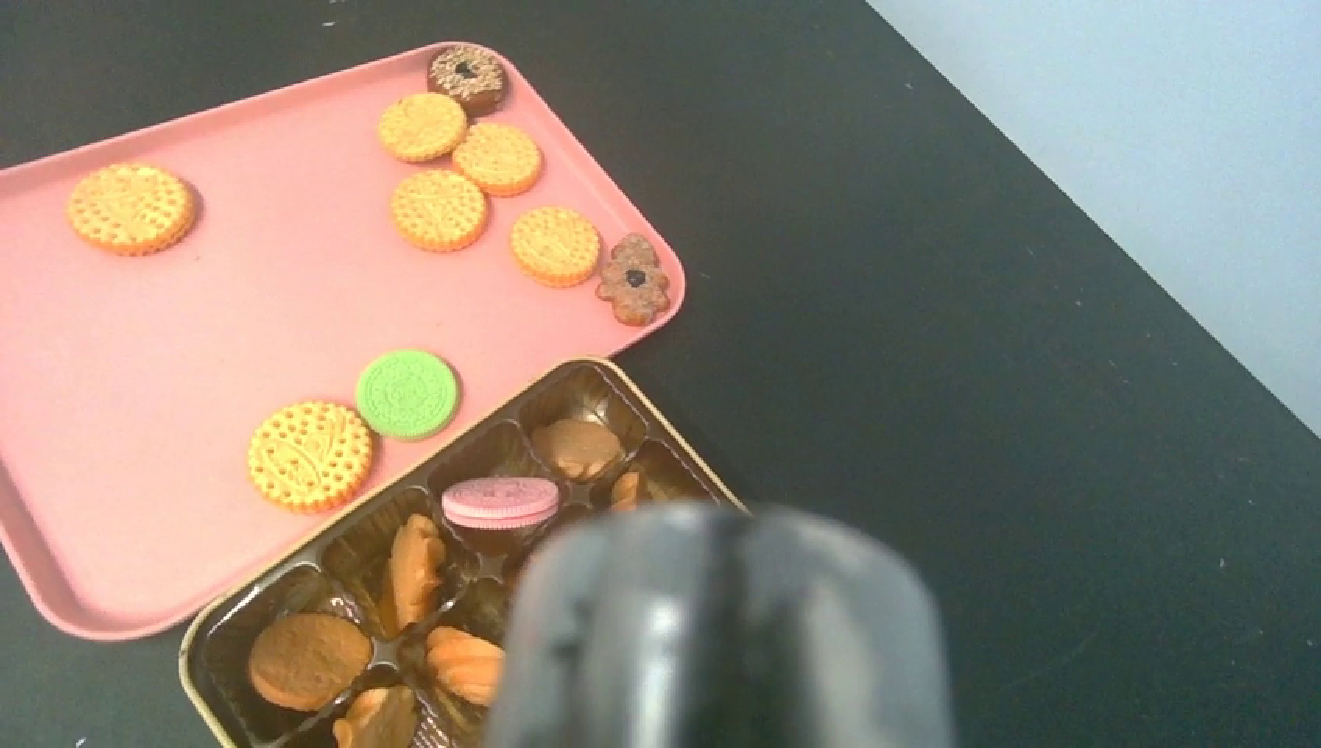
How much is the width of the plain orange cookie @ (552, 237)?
About 1.8 in.
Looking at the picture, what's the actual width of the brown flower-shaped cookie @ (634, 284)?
About 1.7 in.
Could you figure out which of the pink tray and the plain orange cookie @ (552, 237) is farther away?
The plain orange cookie.
